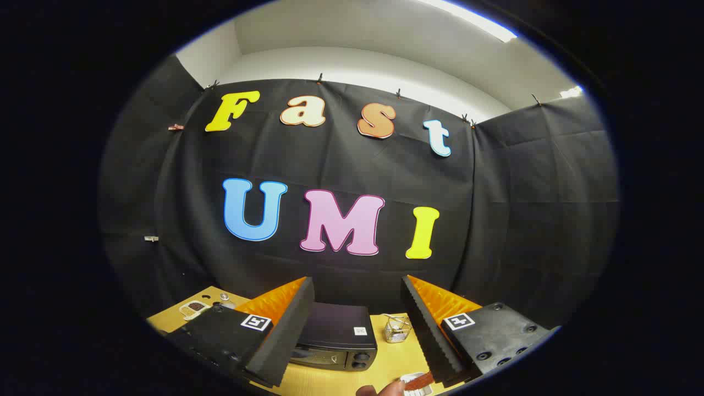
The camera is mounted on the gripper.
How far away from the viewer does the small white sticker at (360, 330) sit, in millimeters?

337

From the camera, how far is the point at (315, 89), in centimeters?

81.4

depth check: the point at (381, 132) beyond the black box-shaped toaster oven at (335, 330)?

Yes.

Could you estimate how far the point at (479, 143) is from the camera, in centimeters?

95.8

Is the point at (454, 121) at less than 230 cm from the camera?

Yes.

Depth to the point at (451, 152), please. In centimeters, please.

93.7

